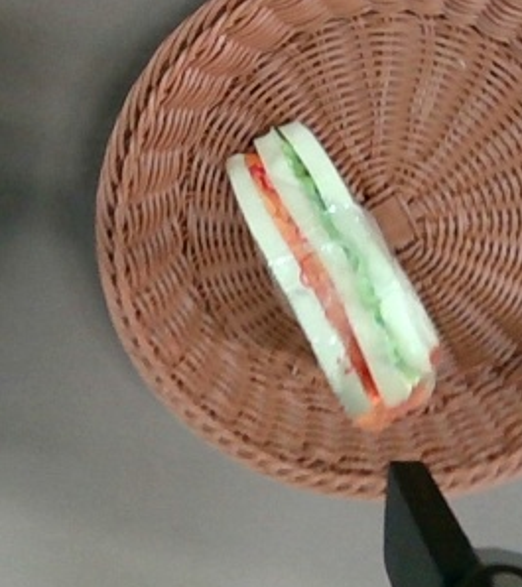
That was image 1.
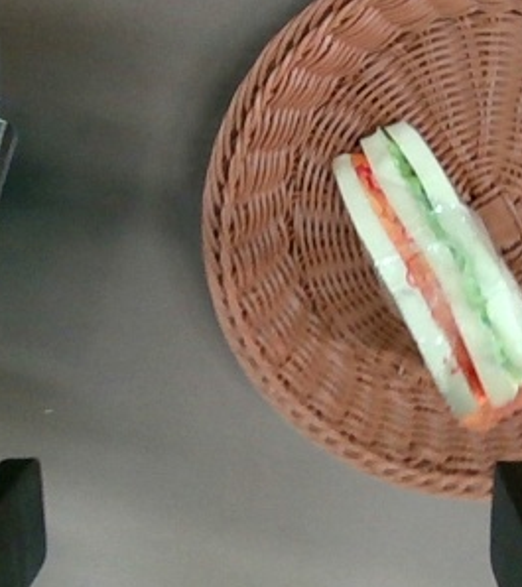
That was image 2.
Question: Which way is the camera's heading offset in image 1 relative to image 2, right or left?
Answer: right

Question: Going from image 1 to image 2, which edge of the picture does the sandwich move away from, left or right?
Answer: left

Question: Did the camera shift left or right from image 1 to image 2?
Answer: left

